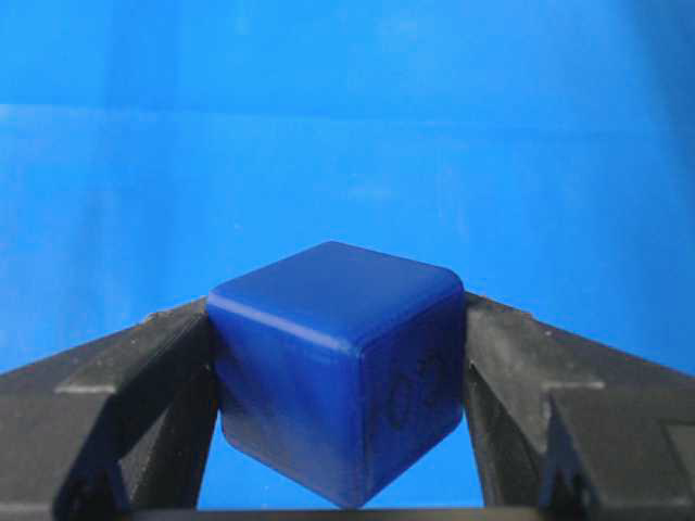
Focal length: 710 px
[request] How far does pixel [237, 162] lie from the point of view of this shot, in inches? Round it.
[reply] 20 inches, roughly.
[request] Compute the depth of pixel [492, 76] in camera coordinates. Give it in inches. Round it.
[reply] Roughly 22 inches.
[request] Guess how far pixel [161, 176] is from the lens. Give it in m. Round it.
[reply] 0.49 metres, roughly.
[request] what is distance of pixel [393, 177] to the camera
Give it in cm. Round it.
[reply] Depth: 50 centimetres.
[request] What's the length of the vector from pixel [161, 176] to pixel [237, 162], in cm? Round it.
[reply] Around 5 centimetres.
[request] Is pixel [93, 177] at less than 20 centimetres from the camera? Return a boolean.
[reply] false
